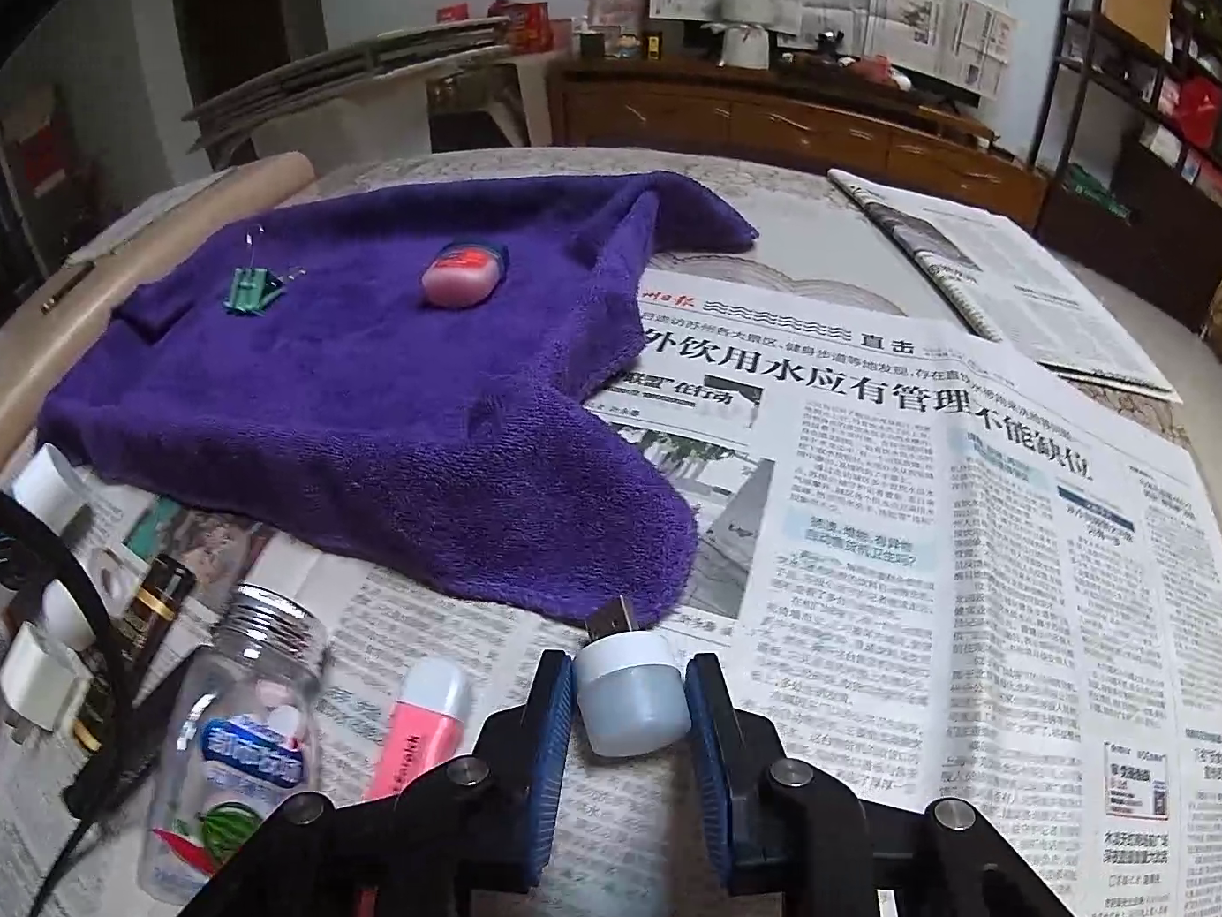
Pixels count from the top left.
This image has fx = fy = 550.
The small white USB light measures 2.2 centimeters across.
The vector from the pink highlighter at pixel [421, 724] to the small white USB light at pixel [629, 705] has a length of 4.8 centimeters.
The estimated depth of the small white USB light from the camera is 10.6 centimeters.
